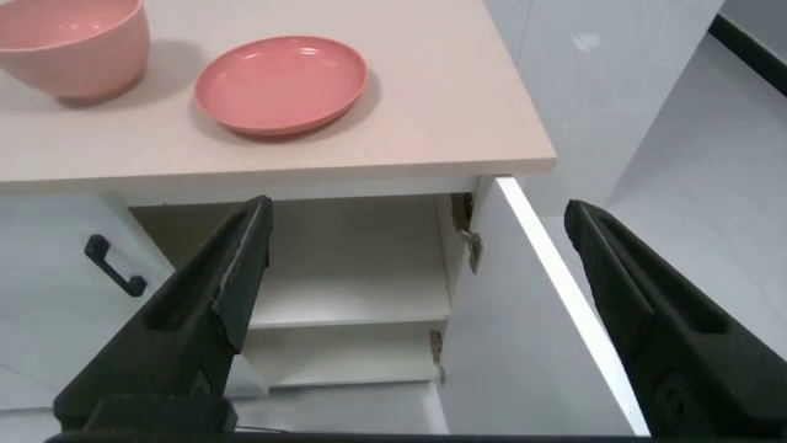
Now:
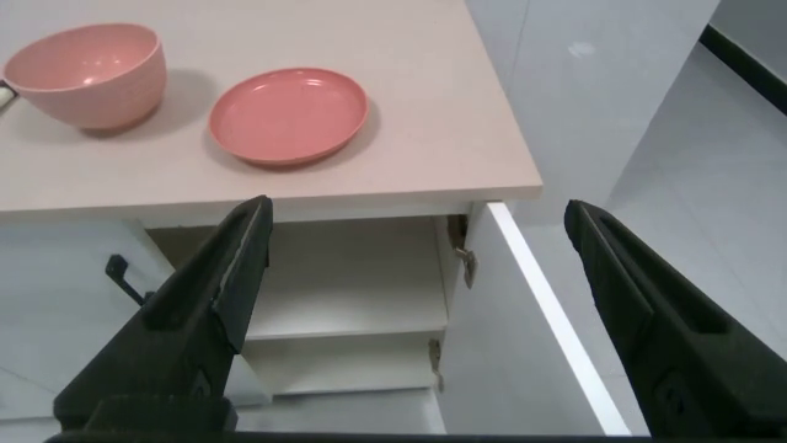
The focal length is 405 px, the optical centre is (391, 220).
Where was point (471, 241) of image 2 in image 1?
[477, 222]
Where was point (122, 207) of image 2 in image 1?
[98, 179]
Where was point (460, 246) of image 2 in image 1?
[465, 228]
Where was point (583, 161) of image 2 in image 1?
[590, 150]
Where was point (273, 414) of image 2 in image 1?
[269, 406]
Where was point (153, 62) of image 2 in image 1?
[132, 24]
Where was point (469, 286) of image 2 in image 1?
[474, 271]
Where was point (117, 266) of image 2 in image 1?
[97, 246]
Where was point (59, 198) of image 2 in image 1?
[30, 170]
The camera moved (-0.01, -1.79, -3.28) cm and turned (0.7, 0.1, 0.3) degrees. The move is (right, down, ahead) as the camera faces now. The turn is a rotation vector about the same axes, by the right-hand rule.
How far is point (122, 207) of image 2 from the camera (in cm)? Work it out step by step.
In image 1: (98, 179)
Lens distortion: small
Corrected for the turn = (98, 179) rotated by (-0.7, -0.1, -0.3) degrees = (97, 185)
Parallax in x = 97 − 122 = -25 px
Pixels from centre = 97 − 391 = -294 px
Depth = (focal length × move right − pixels from centre × move ahead) / parallax = (405 × (-0.01) − (-294) × (-3.28)) / (-25) = (-4.05 − 964.32) / (-25) = -968.37 / (-25) = 38.7 cm
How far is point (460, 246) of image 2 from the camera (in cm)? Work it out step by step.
In image 1: (465, 228)
Lens distortion: small
Corrected for the turn = (465, 228) rotated by (-0.7, -0.1, -0.3) degrees = (464, 233)
Parallax in y = 233 − 246 = -13 px
Pixels from centre = 233 − 220 = 13 px
Depth = (focal length × move down − pixels from centre × move ahead) / parallax = (405 × (-1.79) − 13 × (-3.28)) / (-13) = (-724.95 − (-42.64)) / (-13) = -682.31 / (-13) = 52.5 cm
